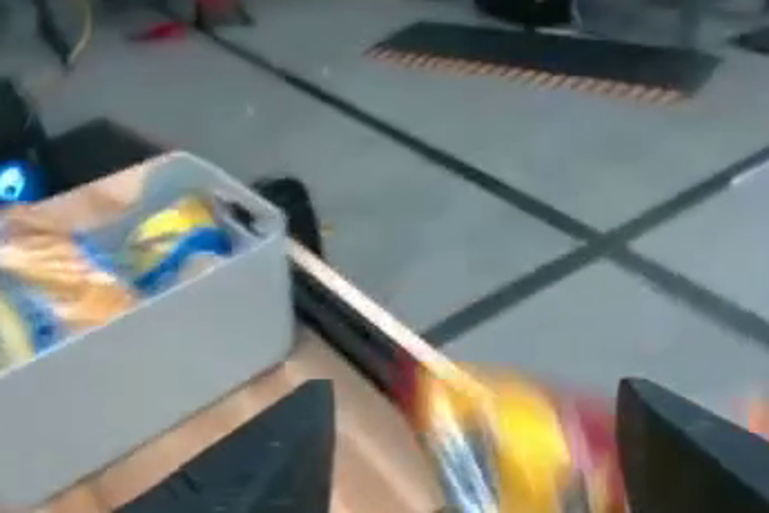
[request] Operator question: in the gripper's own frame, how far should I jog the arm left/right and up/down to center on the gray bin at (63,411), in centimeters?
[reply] The sideways and vertical offset from the gripper's axis to the gray bin at (63,411) is 17.0 centimeters to the left and 10.3 centimeters down.
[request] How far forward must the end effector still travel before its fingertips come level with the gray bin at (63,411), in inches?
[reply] Along the tool axis, the gray bin at (63,411) sits beyond the tool tip by 7.3 inches.
